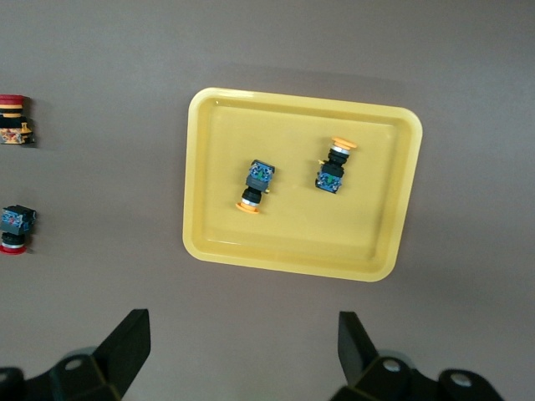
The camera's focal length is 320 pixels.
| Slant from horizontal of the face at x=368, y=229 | 1 deg |
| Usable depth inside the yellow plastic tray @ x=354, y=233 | 2.9 cm |
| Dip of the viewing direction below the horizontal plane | 76 deg |
